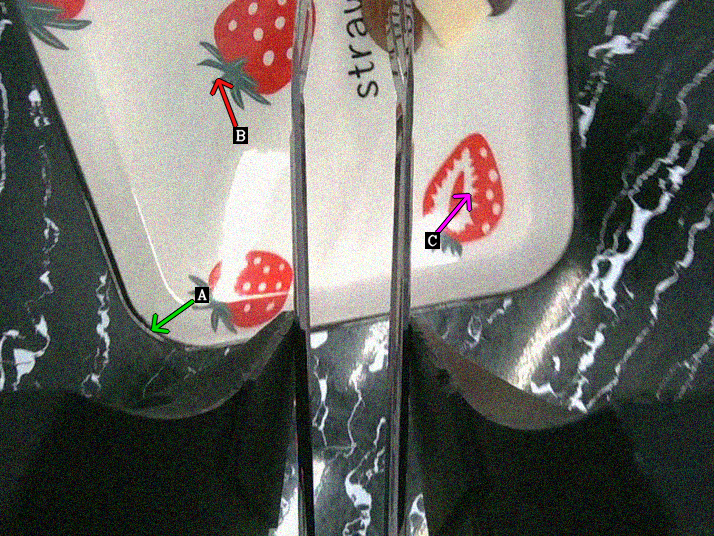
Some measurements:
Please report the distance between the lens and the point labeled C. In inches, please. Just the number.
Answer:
9.6
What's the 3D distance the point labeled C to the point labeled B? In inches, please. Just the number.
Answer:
5.8
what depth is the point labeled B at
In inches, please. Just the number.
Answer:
8.9
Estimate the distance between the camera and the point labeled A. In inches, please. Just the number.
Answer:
10.1
